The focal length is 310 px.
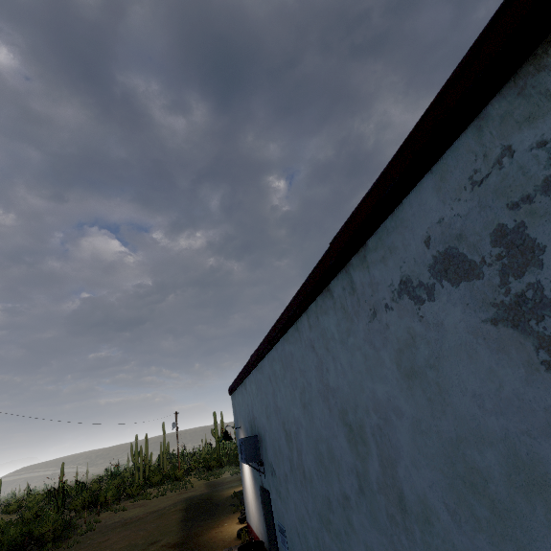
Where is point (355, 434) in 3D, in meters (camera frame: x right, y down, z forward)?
(0.81, 1.62, 3.09)

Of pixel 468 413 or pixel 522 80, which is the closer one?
pixel 522 80

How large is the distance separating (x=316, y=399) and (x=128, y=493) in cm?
3631

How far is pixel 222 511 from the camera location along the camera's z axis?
615 inches

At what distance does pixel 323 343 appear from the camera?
366 centimetres

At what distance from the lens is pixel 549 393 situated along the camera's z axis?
1.40 metres

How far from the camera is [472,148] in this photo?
169 cm

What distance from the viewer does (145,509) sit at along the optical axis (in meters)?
22.8

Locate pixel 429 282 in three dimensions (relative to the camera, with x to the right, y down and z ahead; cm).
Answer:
(103, 5, 204)

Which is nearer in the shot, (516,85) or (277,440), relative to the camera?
(516,85)

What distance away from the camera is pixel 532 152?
141cm

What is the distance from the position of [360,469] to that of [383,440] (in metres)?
0.64

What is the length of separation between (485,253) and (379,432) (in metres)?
1.83

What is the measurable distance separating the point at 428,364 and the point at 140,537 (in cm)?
1833

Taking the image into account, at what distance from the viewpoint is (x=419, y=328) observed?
2.15 metres

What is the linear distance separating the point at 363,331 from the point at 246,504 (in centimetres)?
1021

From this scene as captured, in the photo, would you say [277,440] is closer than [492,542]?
No

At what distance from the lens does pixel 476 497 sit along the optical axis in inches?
70.6

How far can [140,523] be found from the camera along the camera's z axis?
17.2 metres

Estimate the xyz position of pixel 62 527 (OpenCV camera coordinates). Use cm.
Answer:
(-1268, 1507, 1817)

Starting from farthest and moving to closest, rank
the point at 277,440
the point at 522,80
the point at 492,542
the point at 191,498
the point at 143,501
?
the point at 143,501 > the point at 191,498 > the point at 277,440 > the point at 492,542 > the point at 522,80

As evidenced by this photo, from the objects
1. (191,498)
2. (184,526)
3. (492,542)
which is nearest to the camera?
(492,542)

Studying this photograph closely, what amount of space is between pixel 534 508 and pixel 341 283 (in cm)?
206
